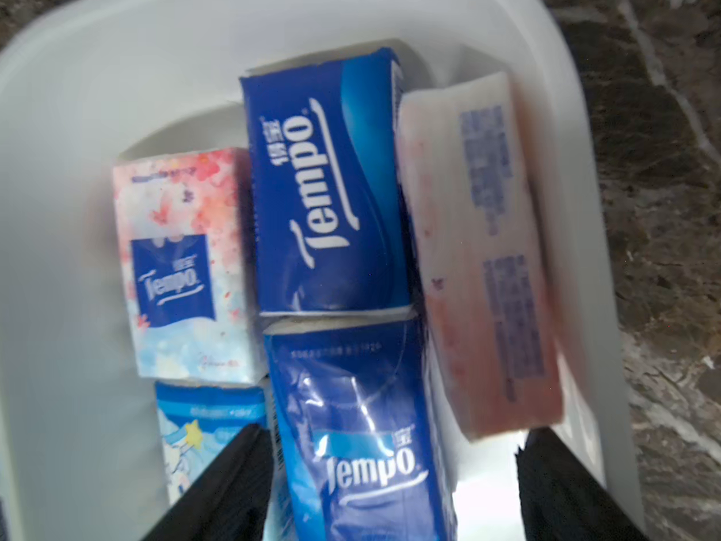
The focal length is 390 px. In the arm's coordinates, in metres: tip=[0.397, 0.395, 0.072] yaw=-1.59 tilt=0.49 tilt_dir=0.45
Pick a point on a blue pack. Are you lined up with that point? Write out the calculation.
Blue pack: at (320, 112)
Spot straight below the gripper: (407, 399)
Offset right in the picture ≈ -0.026 m
Offset up in the picture ≈ 0.079 m
Picture right, in the arm's axes = (cos(yaw), sin(yaw)) = (cos(-1.59), sin(-1.59)) = (-0.019, -1.000)
Picture up, in the arm's axes = (-sin(yaw), cos(yaw)) = (1.000, -0.019)
Move = offset right × picture right + offset up × picture up = -0.026 × (-0.019, -1.000) + 0.079 × (1.000, -0.019) = (0.079, 0.024) m
Goal = tip + move = (0.397, 0.395) + (0.079, 0.024) = (0.476, 0.419) m
Length of the move = √(0.079² + 0.024²) = 0.083 m
Lined up (within 0.02 m)? 0.083 ≥ 0.02, so no
